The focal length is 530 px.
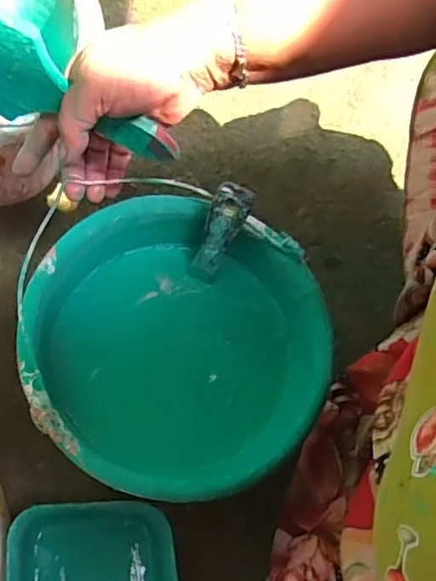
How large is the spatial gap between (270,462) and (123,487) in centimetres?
11.1

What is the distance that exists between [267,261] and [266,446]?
0.532ft

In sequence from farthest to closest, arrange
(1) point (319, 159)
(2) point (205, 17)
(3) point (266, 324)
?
1. (1) point (319, 159)
2. (3) point (266, 324)
3. (2) point (205, 17)

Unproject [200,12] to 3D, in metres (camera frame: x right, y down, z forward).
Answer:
(-0.016, -0.162, 0.351)

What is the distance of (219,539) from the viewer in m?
0.510

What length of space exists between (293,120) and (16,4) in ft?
1.163

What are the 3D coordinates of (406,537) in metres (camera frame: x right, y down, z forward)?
(0.070, 0.096, 0.210)

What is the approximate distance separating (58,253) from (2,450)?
22.0 centimetres

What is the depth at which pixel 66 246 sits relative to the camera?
0.434 meters

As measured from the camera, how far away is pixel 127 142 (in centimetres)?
39.1

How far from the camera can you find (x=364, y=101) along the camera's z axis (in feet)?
2.374

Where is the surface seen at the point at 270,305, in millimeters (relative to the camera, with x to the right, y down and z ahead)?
(40, 17, 487)

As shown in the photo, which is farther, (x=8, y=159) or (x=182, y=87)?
(x=8, y=159)

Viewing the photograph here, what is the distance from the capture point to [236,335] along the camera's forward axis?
1.582ft

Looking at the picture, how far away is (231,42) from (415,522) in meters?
0.282

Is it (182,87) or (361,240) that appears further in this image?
(361,240)

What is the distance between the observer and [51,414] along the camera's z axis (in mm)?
372

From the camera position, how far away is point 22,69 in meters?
0.353

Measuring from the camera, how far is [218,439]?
424 mm

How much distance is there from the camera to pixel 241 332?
19.03 inches

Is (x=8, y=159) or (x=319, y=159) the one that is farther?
(x=319, y=159)

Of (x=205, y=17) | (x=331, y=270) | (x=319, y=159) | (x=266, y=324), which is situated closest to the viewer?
(x=205, y=17)

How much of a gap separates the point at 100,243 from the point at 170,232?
64 mm
